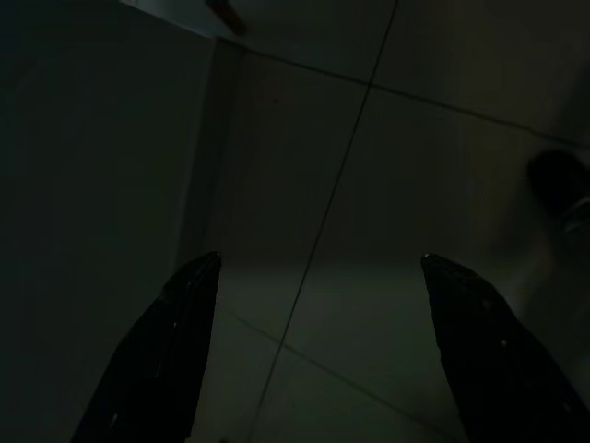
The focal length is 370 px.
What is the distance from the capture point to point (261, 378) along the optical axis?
31.12 inches

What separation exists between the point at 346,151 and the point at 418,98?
0.472 feet

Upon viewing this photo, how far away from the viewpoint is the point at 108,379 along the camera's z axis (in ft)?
0.23

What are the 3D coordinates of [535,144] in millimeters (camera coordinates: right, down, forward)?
(339, -110, 518)

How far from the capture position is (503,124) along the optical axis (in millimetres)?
534

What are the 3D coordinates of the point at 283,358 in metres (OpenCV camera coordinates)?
(-0.025, 0.284, 0.767)

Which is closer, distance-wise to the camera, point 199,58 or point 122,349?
point 122,349

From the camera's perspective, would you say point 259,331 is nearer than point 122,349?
No

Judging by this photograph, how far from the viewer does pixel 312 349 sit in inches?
29.23

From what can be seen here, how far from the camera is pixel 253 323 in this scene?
77.9 cm

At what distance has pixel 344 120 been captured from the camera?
2.083 feet

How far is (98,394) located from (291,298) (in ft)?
2.25

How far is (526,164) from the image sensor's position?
52.3 centimetres

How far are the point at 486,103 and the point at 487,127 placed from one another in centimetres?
3.5

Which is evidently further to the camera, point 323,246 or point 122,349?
point 323,246

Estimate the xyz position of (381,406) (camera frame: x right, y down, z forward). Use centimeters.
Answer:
(16.4, 35.4, 70.5)

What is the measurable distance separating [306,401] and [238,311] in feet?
0.76

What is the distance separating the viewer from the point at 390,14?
587 mm

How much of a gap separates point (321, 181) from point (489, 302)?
0.60 metres

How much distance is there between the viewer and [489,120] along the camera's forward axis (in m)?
0.54
